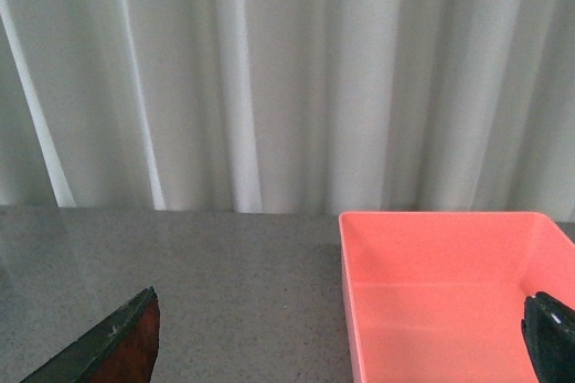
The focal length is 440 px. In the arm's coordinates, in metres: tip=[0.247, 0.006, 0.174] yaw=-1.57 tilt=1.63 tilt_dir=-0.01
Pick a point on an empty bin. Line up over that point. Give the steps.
Empty bin: pixel (476, 321)
Where the gripper would land: below the image
Gap right in the image ≈ 0.186 m
Gap up in the image ≈ 0.301 m
Image right, in the arm's axes = (cos(yaw), sin(yaw)) = (cos(-1.57), sin(-1.57)) = (0.001, -1.000)
Image up, in the arm's axes = (-sin(yaw), cos(yaw)) = (1.000, 0.001)
Move = gap right × image right + gap up × image up = 0.186 × (0.001, -1.000) + 0.301 × (1.000, 0.001) = (0.301, -0.186) m
Target = tip + move = (0.247, 0.006) + (0.301, -0.186) = (0.548, -0.180) m
Distance to move = √(0.301² + (-0.186)²) = 0.354 m
Lined up before moving (within 0.02 m)? 0.354 ≥ 0.02, so no
